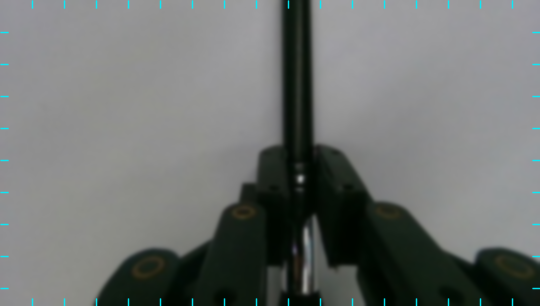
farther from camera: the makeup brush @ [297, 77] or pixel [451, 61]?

Farther: pixel [451, 61]

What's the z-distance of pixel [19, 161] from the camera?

Roughly 0.110 meters.

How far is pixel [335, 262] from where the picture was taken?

It's about 0.077 meters away.

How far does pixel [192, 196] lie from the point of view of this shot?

It's about 0.109 meters away.

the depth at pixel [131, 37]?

The camera is 0.112 meters from pixel [131, 37].

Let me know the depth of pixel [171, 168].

Roughly 0.110 meters from the viewpoint.

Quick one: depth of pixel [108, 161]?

0.110 meters.

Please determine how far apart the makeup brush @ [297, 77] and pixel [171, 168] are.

About 0.061 meters, straight-line.

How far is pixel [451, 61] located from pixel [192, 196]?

I get 0.118 meters.

